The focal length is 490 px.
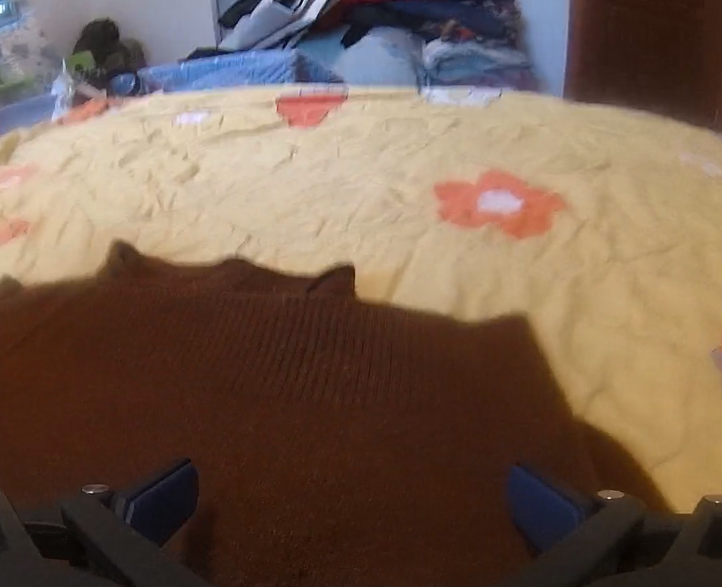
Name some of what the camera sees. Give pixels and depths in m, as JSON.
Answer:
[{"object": "bedspread", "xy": [560, 274], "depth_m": 0.264}]

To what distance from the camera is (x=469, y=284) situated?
0.260 m

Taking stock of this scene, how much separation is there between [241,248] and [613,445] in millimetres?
240

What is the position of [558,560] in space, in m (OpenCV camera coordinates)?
(0.030, 0.039, 0.062)

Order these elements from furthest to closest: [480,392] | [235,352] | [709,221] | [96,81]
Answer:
[96,81], [709,221], [235,352], [480,392]

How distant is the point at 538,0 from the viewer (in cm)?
191.7

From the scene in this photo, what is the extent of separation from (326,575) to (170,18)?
2.997 meters

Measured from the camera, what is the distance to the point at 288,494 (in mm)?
154

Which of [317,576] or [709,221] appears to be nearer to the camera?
[317,576]

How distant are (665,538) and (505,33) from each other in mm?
2145

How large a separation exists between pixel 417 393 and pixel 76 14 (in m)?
3.222

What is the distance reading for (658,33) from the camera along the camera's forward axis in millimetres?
1815

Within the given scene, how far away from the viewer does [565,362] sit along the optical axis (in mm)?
209

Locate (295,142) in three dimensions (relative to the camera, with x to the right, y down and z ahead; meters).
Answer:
(-0.062, -0.147, 0.464)

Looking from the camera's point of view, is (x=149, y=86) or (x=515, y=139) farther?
(x=149, y=86)

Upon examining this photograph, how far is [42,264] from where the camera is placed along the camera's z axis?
12.67 inches

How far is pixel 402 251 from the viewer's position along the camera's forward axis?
11.45 inches

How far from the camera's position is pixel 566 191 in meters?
0.348
